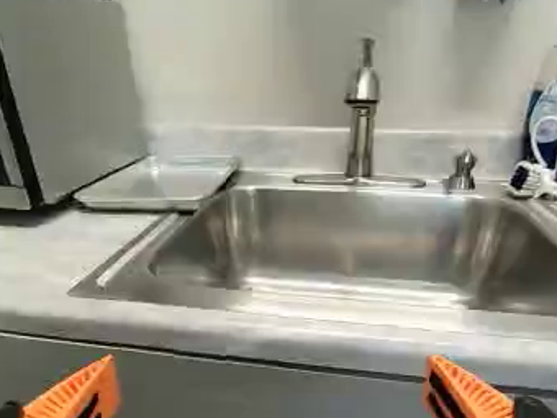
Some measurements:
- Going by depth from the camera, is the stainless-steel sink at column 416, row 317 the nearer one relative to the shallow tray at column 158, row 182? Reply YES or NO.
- YES.
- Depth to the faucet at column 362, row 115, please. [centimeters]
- About 76.5 cm.
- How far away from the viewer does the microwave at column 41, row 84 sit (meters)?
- About 0.603 m.
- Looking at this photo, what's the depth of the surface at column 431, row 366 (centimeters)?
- About 16.9 cm.
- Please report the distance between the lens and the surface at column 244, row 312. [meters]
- About 0.378 m.
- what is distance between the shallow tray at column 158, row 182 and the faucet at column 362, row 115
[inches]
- About 16.1 in.
